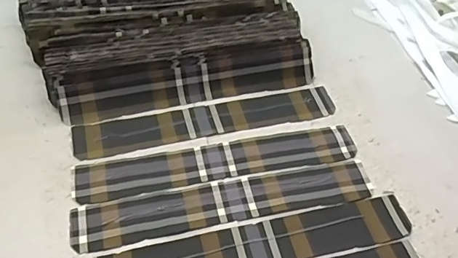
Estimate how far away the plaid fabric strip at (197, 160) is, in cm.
39.6
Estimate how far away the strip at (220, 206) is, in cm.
37.0
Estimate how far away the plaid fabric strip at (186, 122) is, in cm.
42.6
